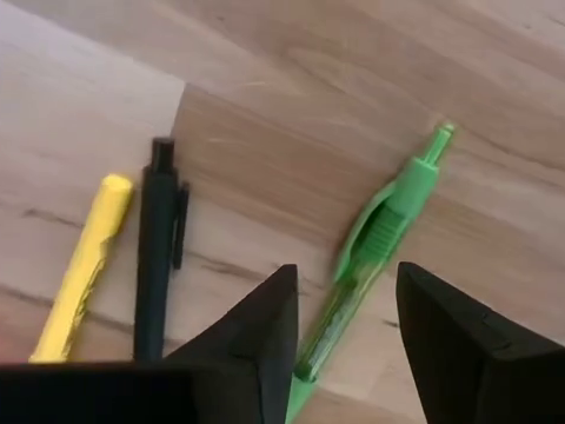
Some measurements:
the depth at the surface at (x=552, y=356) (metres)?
0.045
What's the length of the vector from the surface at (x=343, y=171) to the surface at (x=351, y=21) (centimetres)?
4.2
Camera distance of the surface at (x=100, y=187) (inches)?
4.8
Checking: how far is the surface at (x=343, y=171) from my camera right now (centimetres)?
11.8
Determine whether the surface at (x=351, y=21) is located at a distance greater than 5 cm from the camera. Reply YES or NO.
YES
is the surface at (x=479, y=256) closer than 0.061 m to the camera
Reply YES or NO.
NO
